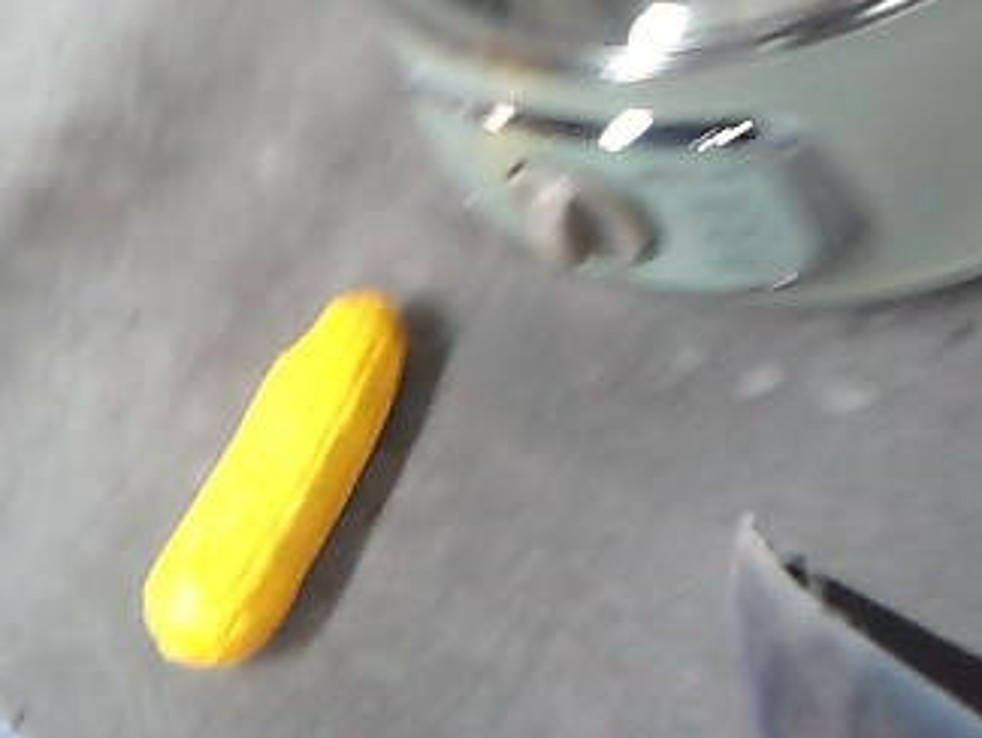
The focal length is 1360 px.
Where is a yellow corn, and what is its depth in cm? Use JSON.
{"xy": [228, 573], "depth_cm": 41.9}
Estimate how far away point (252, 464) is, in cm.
43.7
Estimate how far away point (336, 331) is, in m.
0.453
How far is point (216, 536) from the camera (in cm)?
42.6
